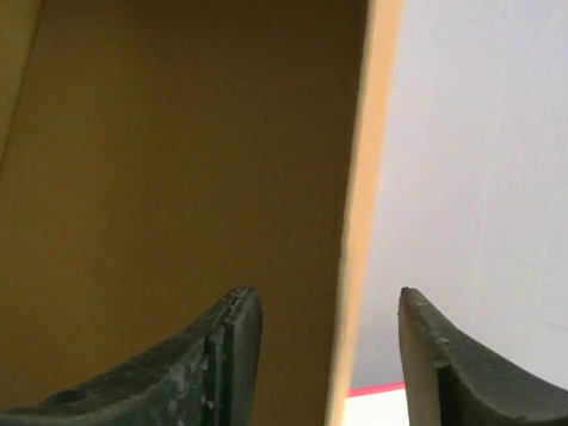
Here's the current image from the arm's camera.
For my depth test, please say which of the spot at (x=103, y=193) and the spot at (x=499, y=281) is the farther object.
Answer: the spot at (x=499, y=281)
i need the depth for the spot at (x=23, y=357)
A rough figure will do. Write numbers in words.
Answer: twenty-four centimetres
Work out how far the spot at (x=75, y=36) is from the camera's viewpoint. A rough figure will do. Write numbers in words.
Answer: twenty-seven centimetres
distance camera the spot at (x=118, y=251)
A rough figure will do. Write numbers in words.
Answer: twenty-four centimetres
